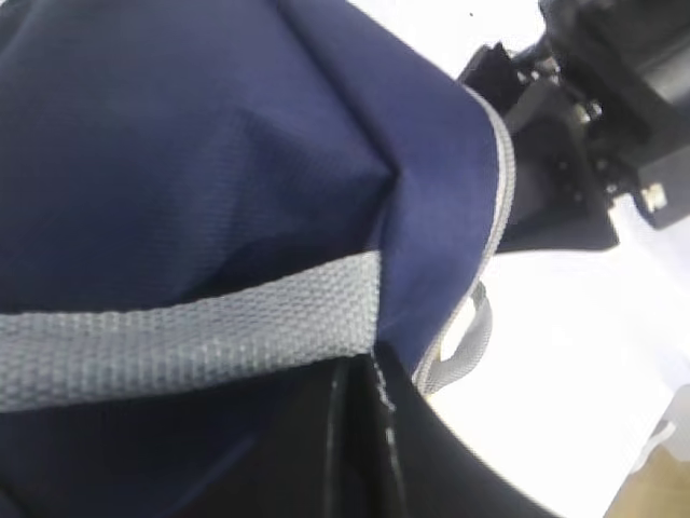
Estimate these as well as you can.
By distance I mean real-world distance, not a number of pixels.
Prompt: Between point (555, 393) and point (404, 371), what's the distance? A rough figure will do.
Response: Approximately 35 centimeters.

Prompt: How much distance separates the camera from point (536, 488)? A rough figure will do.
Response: Approximately 37 centimeters.

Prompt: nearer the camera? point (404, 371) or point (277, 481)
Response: Point (277, 481).

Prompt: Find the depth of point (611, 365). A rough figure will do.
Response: Approximately 45 centimeters.

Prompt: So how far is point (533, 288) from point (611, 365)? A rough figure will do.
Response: Approximately 9 centimeters.

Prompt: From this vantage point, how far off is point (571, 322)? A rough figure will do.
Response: Approximately 45 centimeters.

